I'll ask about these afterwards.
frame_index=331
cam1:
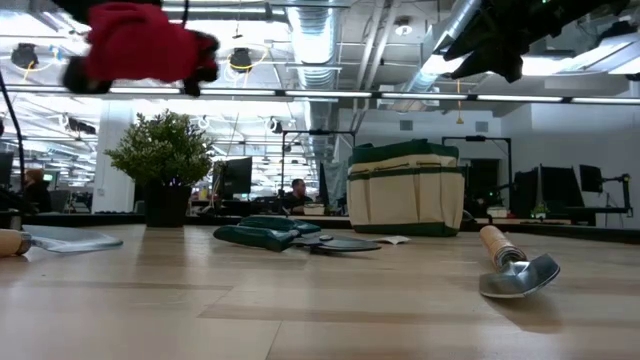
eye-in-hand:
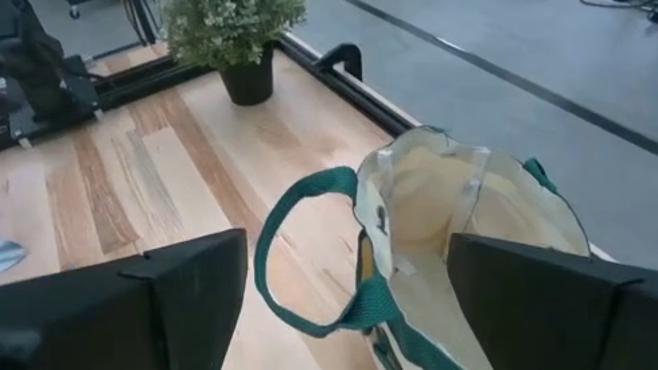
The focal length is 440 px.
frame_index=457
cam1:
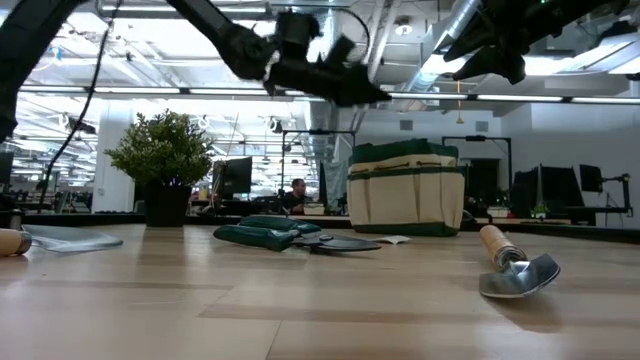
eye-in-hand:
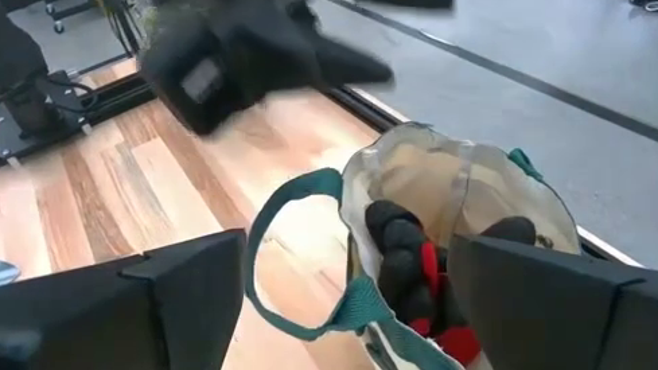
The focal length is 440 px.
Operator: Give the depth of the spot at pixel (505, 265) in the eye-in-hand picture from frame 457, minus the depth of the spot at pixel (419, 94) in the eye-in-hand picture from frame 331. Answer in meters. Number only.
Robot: -2.1
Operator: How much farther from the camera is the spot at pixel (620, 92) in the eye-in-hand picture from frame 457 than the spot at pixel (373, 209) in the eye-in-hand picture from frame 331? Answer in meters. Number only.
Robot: 1.7
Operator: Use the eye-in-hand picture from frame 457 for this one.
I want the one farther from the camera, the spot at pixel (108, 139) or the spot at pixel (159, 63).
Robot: spot at pixel (108, 139)
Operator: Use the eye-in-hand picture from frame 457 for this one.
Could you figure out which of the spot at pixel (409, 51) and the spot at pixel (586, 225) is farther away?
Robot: spot at pixel (409, 51)
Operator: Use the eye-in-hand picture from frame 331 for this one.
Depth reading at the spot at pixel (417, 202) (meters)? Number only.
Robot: 0.4
